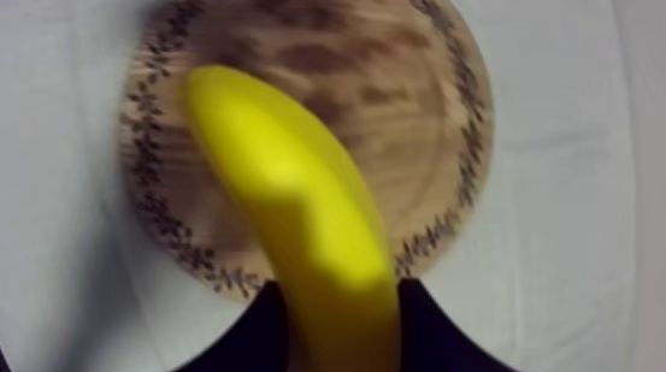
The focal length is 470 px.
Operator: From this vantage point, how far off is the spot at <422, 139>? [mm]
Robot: ~378 mm
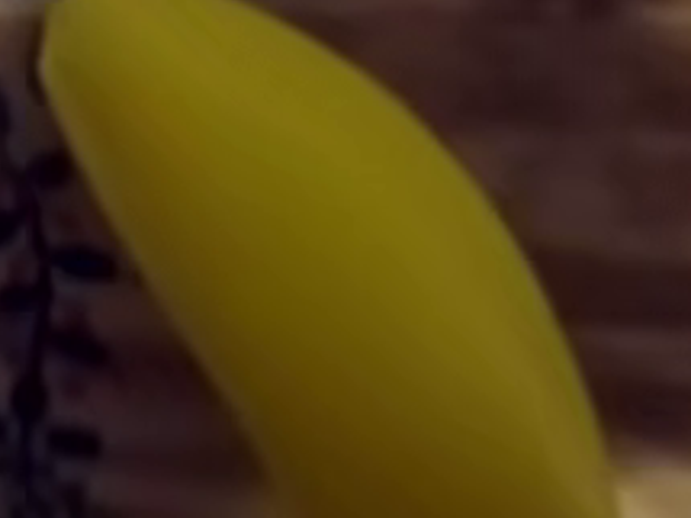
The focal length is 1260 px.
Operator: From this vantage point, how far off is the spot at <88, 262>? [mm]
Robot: ~144 mm
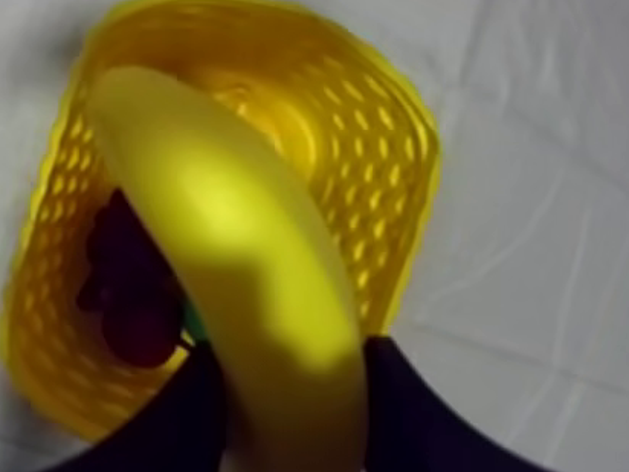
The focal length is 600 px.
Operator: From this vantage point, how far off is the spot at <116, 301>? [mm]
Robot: ~301 mm
